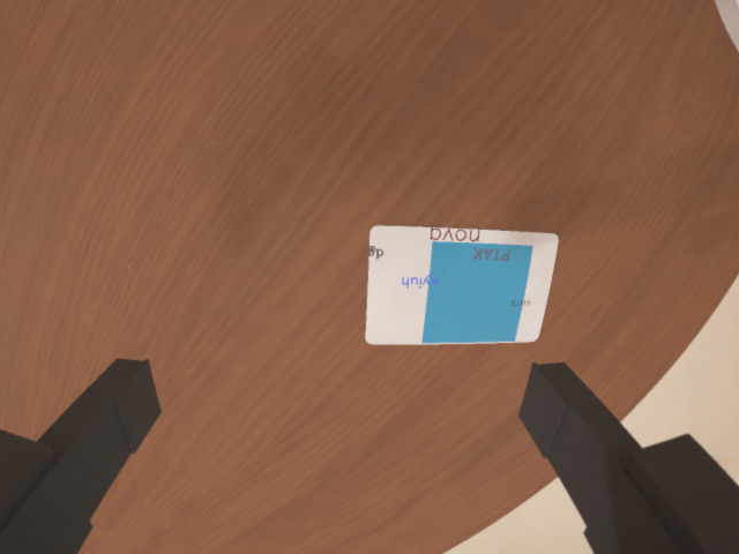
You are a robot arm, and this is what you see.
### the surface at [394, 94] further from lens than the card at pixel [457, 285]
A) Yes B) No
B

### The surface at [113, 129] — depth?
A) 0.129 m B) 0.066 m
A

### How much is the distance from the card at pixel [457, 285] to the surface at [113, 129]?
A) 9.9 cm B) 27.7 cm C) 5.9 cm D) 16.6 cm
D

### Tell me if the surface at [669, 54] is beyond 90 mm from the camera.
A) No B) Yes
B

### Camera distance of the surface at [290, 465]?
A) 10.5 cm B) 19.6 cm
B

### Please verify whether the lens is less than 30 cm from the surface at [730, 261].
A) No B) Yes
B

